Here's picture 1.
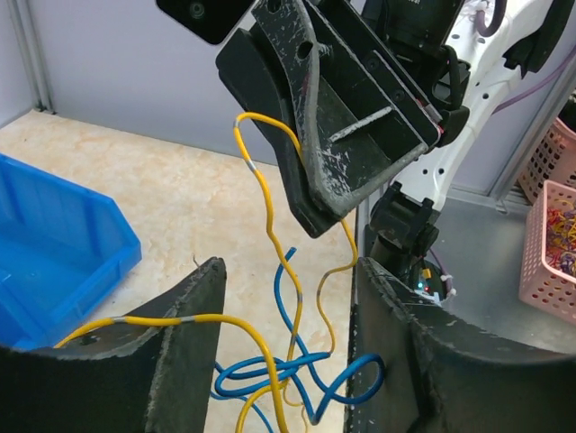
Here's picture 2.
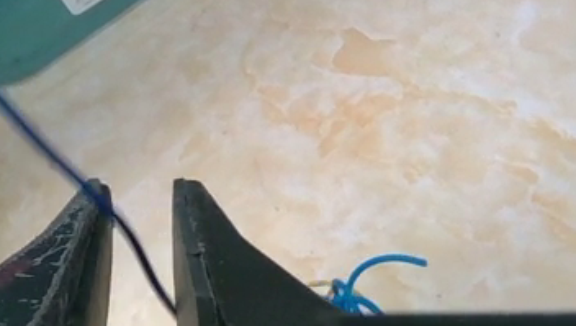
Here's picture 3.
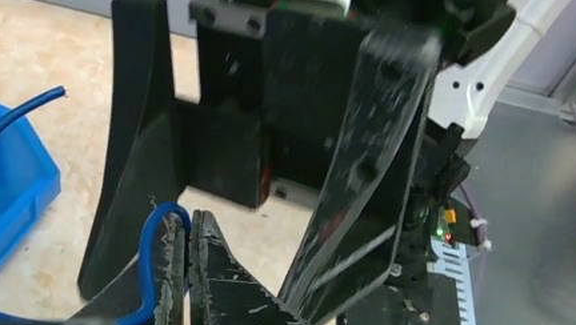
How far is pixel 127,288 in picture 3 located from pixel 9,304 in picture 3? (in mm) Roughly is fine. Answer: 468mm or so.
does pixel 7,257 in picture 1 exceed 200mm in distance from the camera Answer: yes
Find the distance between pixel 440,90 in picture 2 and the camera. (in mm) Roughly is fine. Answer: I'd say 349mm.
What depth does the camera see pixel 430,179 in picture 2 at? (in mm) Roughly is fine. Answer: It's about 326mm away.
